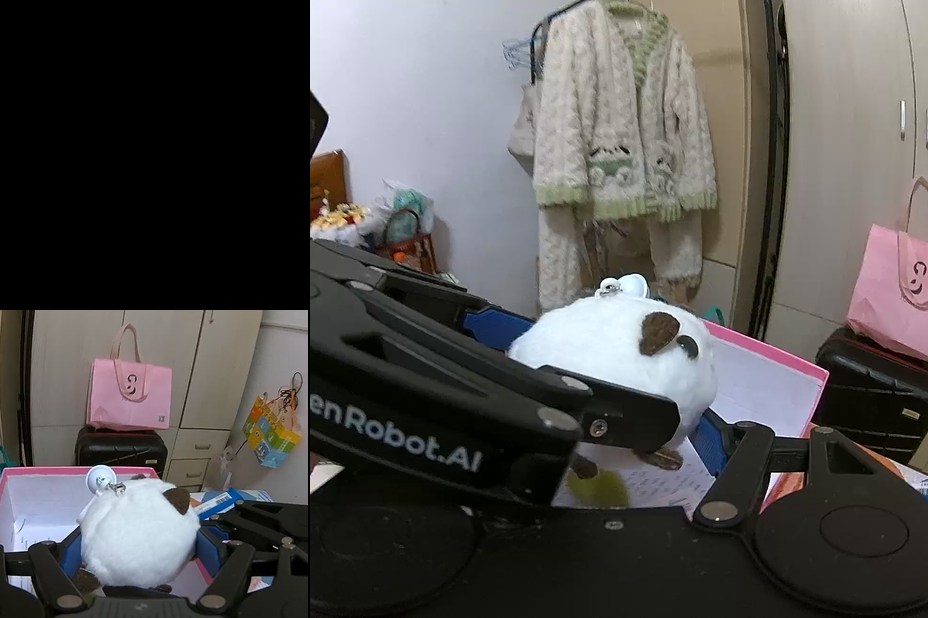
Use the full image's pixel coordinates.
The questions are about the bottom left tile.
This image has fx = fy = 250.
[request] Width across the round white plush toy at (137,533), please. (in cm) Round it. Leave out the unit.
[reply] 7
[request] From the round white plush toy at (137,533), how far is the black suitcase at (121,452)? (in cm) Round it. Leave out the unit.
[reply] 80
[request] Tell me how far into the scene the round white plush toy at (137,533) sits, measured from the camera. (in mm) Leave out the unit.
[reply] 127
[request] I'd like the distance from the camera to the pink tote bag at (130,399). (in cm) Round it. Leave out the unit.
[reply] 91
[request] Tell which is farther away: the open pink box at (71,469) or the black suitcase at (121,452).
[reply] black suitcase
